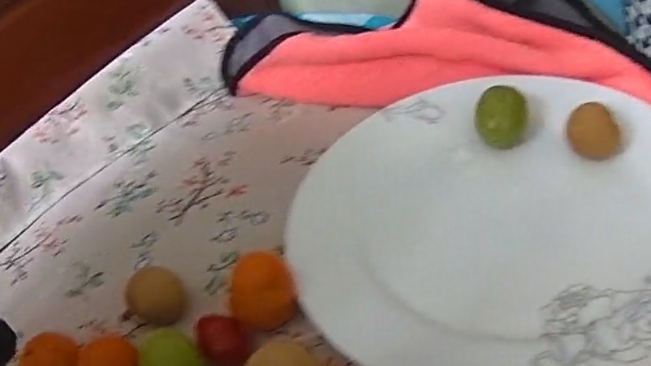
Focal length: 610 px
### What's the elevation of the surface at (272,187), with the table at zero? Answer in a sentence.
The surface at (272,187) is 0.0 centimeters above the table.

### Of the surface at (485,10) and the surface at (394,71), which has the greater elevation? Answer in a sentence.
The one that's higher is the surface at (485,10).

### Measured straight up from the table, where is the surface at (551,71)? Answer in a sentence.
Relative to the table, the height of the surface at (551,71) is 1.9 centimeters.

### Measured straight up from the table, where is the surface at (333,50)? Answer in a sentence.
Relative to the table, the height of the surface at (333,50) is 3.3 centimeters.

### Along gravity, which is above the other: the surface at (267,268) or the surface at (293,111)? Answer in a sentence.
Of the surface at (267,268) and the surface at (293,111), the surface at (267,268) is higher.

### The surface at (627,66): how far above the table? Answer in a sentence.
Relative to the table, the height of the surface at (627,66) is 2.5 centimeters.

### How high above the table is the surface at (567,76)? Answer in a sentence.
Measured up from the table, the surface at (567,76) is at 1.7 centimeters.

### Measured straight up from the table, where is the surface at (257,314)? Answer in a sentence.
Measured up from the table, the surface at (257,314) is at 1.9 centimeters.

